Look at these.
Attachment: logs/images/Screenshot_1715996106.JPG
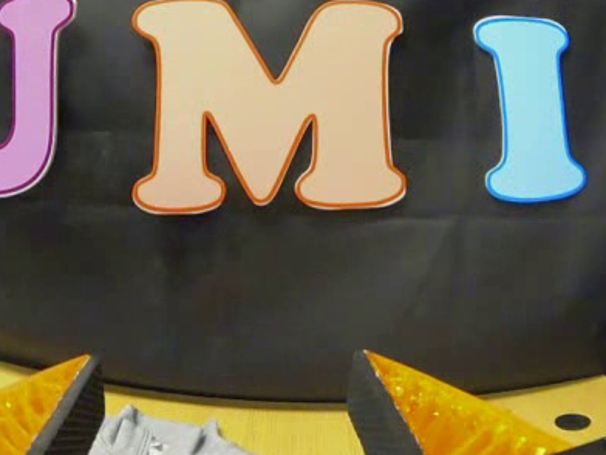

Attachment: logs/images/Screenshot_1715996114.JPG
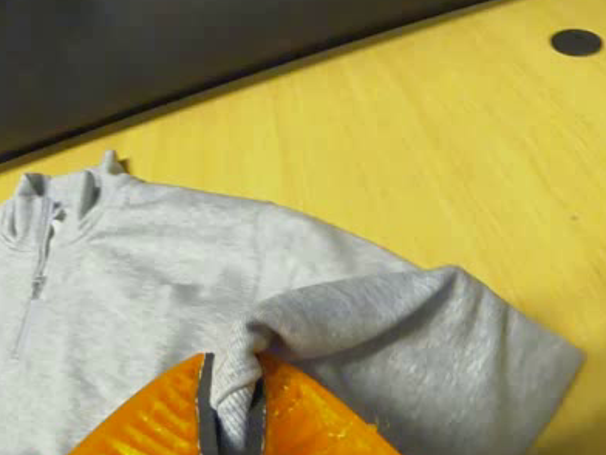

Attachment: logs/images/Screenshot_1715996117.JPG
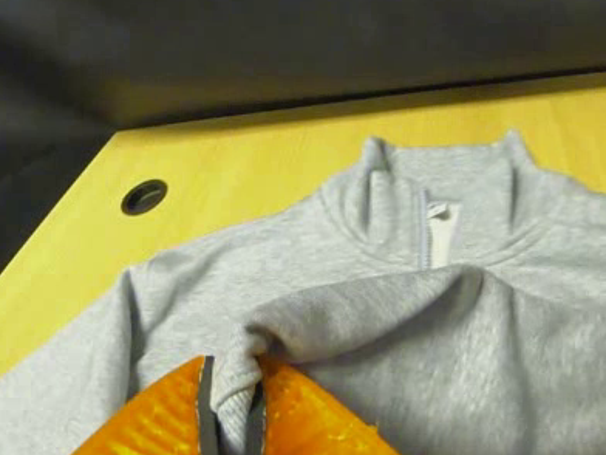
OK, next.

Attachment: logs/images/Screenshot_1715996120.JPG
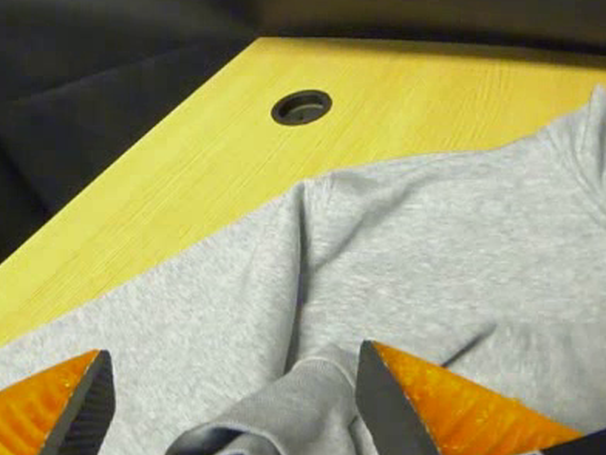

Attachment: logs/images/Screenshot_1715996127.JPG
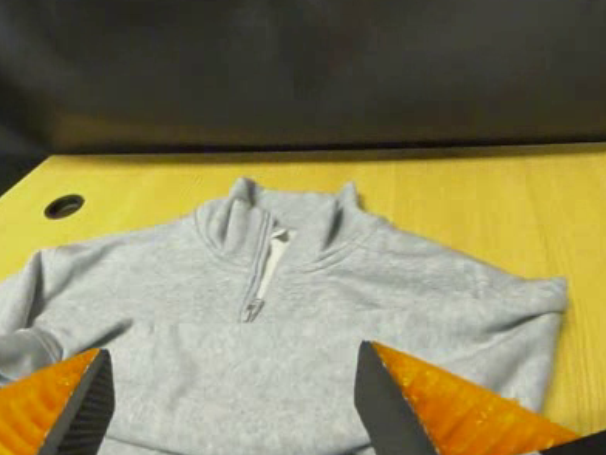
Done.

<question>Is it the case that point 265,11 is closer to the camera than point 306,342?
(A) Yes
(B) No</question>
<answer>(B) No</answer>
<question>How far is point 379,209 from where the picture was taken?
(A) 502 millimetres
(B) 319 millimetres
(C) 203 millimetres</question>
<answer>(A) 502 millimetres</answer>
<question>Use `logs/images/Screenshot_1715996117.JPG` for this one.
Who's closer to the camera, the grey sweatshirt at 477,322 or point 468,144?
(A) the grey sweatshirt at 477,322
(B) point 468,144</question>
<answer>(A) the grey sweatshirt at 477,322</answer>
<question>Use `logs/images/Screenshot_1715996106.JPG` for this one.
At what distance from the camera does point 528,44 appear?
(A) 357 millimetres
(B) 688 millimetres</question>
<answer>(B) 688 millimetres</answer>
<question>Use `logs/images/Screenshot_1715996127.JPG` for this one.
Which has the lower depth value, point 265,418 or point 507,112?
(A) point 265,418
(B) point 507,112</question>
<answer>(A) point 265,418</answer>
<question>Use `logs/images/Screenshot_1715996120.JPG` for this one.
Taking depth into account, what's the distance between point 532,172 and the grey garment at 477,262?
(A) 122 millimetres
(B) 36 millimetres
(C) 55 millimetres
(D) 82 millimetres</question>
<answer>(D) 82 millimetres</answer>
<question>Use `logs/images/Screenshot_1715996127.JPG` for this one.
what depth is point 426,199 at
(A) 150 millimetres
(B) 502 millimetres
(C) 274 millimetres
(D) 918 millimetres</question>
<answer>(B) 502 millimetres</answer>
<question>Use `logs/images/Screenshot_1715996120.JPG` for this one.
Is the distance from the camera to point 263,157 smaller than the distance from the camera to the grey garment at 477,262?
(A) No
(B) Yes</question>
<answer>(A) No</answer>
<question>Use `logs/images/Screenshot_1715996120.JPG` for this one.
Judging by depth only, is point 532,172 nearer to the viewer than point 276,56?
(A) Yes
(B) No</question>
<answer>(A) Yes</answer>
